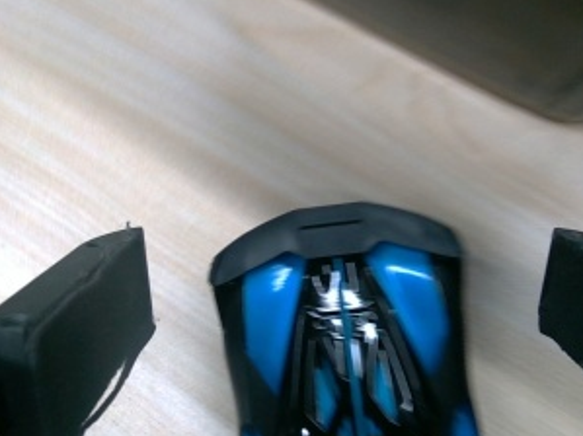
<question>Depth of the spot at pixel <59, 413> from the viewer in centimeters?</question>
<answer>6.3 centimeters</answer>
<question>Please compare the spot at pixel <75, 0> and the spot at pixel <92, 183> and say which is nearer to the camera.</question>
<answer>the spot at pixel <92, 183></answer>
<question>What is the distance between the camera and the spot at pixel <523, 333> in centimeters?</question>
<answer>13.4 centimeters</answer>
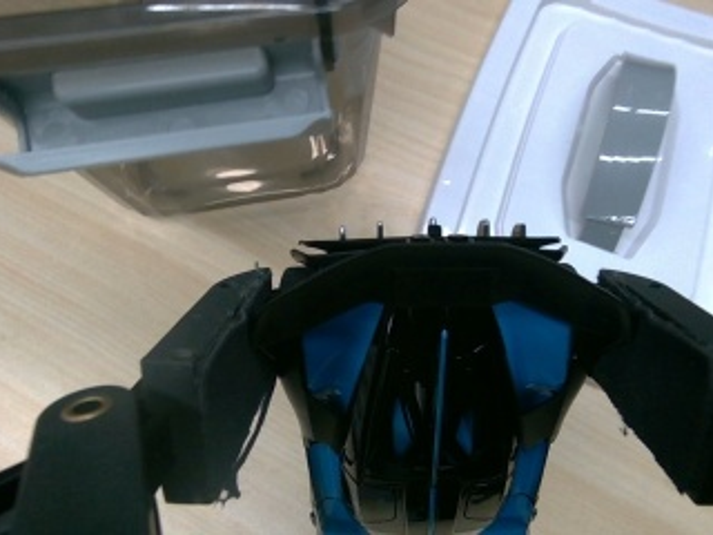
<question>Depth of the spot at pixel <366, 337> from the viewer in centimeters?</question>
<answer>8.6 centimeters</answer>
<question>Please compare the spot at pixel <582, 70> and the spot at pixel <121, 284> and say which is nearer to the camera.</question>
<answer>the spot at pixel <121, 284></answer>
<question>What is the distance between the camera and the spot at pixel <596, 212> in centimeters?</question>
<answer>21.7 centimeters</answer>
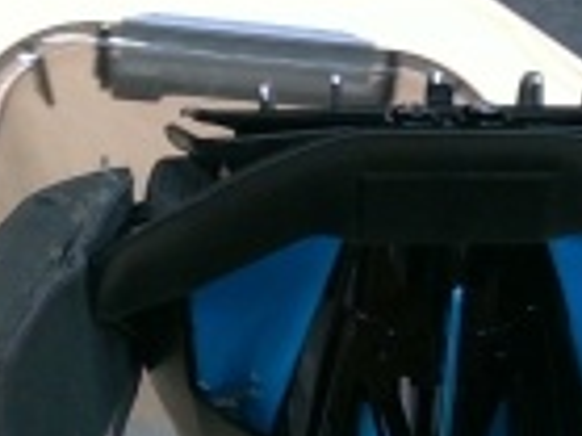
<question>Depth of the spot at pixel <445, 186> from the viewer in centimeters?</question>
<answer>7.8 centimeters</answer>
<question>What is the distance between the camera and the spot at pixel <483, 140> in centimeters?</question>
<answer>7.7 centimeters</answer>
